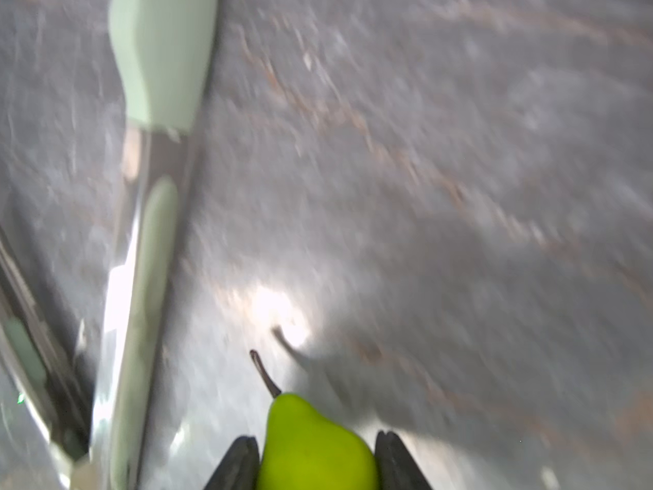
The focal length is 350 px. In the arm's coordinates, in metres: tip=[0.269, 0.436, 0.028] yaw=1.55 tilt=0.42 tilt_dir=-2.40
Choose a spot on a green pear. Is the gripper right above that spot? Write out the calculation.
Green pear: at (313, 481)
Where the gripper would land: (319, 452)
Gap right in the picture ≈ 0.005 m
Gap up in the picture ≈ 0.008 m, after correcting for the viewing angle (in raw pixels, the point is below the landing spot)
Picture right, in the arm's axes = (cos(yaw), sin(yaw)) = (cos(1.55), sin(1.55)) = (0.021, 1.000)
Picture up, in the arm's axes = (-sin(yaw), cos(yaw)) = (-1.000, 0.021)
Move = gap right × picture right + gap up × picture up = 0.005 × (0.021, 1.000) + 0.008 × (-1.000, 0.021) = (-0.008, 0.005) m
Goal = tip + move = (0.269, 0.436) + (-0.008, 0.005) = (0.261, 0.441) m
Length of the move = √((-0.008)² + 0.005²) = 0.009 m
Lined up (within 0.02 m)? 0.009 < 0.02, so yes
